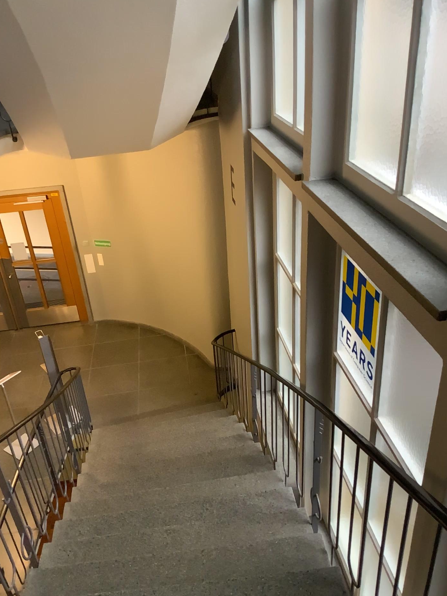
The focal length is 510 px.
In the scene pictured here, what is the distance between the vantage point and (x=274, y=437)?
4.05m

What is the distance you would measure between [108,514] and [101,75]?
286cm

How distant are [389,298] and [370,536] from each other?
1.10 metres

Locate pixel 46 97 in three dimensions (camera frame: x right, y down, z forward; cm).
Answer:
(-117, -133, 335)

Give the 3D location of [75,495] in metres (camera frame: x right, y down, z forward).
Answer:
(-1.11, 1.48, 3.84)

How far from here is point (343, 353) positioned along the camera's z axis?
3091 millimetres

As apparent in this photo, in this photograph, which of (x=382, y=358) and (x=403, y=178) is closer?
(x=403, y=178)

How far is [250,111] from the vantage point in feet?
14.4

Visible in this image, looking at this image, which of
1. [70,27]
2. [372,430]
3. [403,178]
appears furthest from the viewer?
[372,430]

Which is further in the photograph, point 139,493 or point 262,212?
point 262,212

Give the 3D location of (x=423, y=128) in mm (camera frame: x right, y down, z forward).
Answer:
(799, -679, 2032)

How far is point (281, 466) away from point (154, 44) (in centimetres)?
291

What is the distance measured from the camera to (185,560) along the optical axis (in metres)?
2.74

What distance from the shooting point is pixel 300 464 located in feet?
10.5

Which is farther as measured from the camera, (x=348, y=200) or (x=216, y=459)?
(x=216, y=459)

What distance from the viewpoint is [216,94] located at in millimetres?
4844

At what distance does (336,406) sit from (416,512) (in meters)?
1.52

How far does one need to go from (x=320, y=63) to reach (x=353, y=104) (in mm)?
277

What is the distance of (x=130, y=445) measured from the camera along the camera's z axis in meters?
4.93

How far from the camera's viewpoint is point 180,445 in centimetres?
484

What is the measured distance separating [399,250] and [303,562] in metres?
1.65

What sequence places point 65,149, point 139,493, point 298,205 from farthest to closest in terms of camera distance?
point 65,149
point 139,493
point 298,205

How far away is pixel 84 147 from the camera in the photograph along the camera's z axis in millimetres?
4547
